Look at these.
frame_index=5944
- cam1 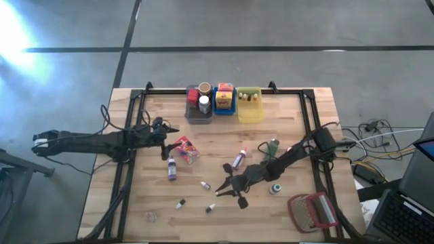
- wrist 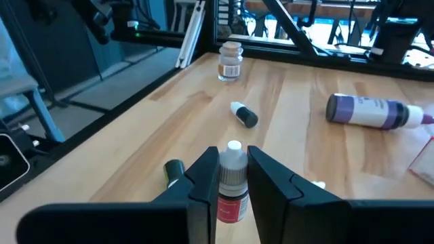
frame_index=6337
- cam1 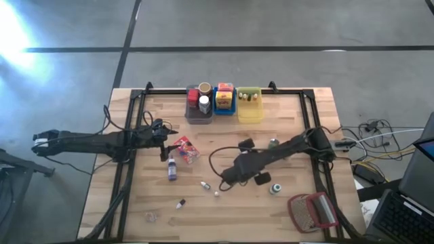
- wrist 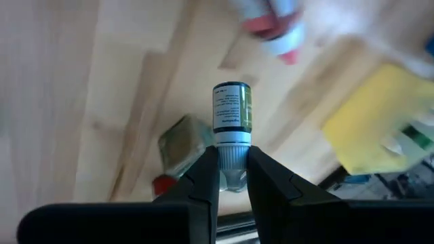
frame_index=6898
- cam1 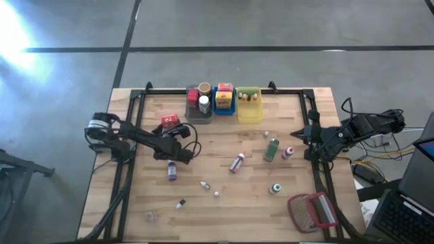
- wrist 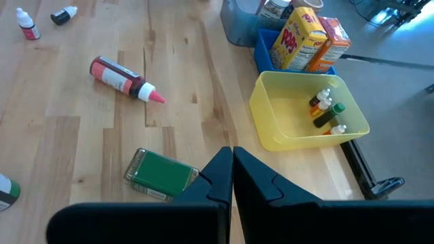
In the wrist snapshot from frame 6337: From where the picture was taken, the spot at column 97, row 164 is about 20.6 cm away.
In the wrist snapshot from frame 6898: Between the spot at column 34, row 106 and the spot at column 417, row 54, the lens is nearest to the spot at column 34, row 106.
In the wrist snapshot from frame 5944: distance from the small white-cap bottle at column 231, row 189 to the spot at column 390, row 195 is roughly 17.0 cm
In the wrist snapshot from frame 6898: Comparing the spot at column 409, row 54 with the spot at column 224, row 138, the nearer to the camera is the spot at column 224, row 138.
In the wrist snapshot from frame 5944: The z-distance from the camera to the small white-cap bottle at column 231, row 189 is 10.3 cm.
